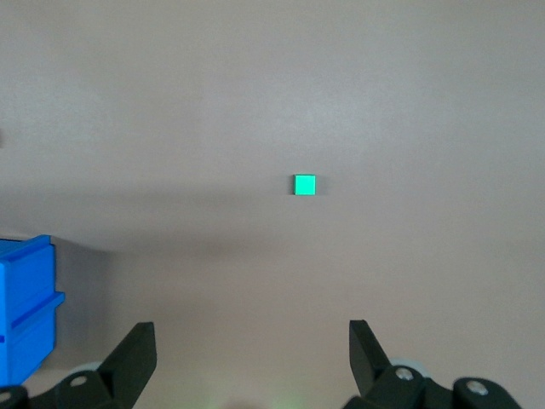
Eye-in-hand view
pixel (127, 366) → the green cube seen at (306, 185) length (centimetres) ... 49.9
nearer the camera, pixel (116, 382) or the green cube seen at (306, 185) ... pixel (116, 382)
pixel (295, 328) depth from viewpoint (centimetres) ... 67.1
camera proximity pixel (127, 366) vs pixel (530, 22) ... pixel (127, 366)
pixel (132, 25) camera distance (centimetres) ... 56.9
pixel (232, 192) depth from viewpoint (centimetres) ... 62.1
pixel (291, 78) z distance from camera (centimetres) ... 58.5
